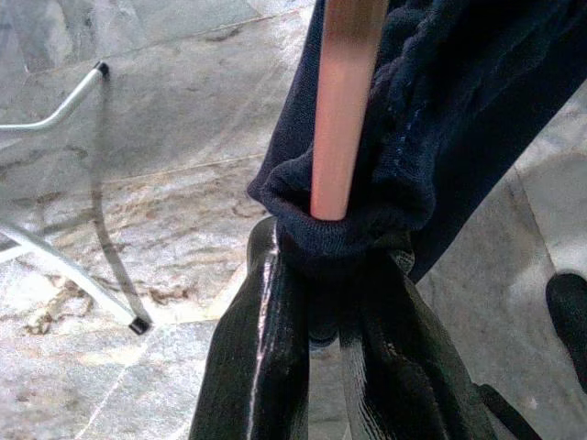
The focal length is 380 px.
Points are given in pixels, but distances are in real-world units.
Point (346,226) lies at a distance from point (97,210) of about 86cm.
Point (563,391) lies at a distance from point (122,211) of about 87cm.
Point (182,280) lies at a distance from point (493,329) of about 57cm.
